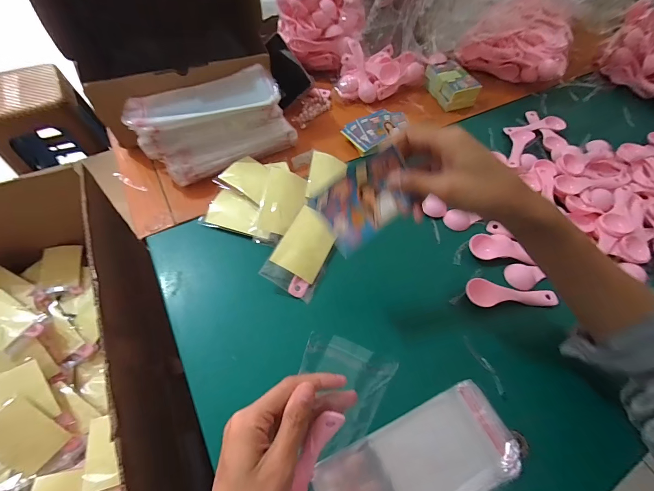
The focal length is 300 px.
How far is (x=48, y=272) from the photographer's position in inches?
22.05

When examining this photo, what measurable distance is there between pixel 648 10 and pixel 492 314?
0.734 meters

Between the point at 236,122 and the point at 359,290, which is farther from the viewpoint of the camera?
the point at 236,122

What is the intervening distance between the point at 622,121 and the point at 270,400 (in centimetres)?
80.9

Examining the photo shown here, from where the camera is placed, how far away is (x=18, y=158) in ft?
3.423

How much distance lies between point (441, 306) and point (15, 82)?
4.916 feet

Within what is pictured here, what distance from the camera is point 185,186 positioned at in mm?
440

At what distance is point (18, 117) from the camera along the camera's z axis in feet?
3.199

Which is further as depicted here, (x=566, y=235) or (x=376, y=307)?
(x=376, y=307)

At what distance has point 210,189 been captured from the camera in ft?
1.452

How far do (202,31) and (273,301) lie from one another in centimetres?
56.6

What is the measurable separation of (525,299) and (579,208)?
0.171 meters

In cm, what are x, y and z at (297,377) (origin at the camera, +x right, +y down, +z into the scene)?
(-2.2, 9.8, 22.2)

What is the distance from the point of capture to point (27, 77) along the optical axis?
103.4 cm

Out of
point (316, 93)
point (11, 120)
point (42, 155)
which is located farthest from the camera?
point (42, 155)

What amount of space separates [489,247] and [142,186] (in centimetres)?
49.7

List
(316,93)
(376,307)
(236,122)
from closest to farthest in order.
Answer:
(376,307) < (236,122) < (316,93)

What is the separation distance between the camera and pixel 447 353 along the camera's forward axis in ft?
1.118

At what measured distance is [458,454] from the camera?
28.8 cm

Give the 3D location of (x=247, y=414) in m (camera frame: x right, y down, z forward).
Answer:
(-0.054, 0.115, 0.204)

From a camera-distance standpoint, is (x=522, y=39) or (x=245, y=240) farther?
(x=522, y=39)

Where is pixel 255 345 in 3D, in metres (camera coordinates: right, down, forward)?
(-0.080, 0.111, 0.334)

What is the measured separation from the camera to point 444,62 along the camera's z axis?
58.2 cm
